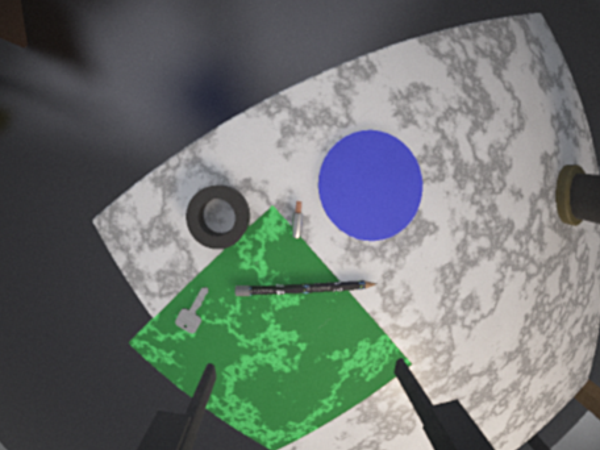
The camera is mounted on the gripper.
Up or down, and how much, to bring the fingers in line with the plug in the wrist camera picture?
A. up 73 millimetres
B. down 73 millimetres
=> A.
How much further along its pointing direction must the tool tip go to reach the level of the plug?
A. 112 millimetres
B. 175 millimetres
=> A.
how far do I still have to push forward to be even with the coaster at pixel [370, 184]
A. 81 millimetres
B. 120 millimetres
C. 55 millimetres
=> B.
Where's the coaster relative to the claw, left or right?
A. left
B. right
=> B.
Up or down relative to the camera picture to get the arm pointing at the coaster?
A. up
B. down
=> A.
